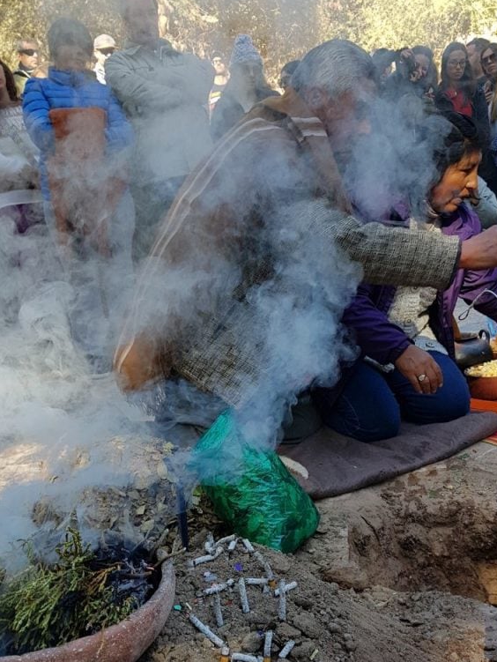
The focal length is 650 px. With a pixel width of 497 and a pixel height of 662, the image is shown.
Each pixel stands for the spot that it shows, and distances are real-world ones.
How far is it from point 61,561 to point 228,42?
5.64m

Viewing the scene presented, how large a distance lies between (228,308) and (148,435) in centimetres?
82

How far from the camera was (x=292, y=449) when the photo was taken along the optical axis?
3.88 meters

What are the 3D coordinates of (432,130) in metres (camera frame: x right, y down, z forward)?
(1.13, -1.23, 4.13)

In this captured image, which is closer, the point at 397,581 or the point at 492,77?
the point at 397,581

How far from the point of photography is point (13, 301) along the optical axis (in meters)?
5.61

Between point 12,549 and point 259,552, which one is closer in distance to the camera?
point 12,549

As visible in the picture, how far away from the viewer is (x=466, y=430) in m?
3.97

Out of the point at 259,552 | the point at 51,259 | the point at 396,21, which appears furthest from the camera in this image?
the point at 396,21

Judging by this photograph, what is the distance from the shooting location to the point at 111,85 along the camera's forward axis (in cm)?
508

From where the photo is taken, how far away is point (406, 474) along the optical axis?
3685 millimetres

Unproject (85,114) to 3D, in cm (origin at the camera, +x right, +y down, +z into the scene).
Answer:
(-119, -157, 485)

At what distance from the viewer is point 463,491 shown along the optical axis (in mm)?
3504

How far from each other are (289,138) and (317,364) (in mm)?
1287

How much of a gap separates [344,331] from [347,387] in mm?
402

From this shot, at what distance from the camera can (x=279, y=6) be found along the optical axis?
21.5 feet

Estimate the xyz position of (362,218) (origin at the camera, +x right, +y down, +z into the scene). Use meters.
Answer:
(0.63, -0.62, 3.66)

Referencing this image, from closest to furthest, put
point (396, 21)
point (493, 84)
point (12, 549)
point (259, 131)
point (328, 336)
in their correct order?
point (12, 549) < point (259, 131) < point (328, 336) < point (493, 84) < point (396, 21)

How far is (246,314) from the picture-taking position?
330cm

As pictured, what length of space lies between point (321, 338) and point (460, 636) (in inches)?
68.9

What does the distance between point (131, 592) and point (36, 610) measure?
306mm

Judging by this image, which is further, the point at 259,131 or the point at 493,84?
the point at 493,84

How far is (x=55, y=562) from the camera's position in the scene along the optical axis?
2.09 metres
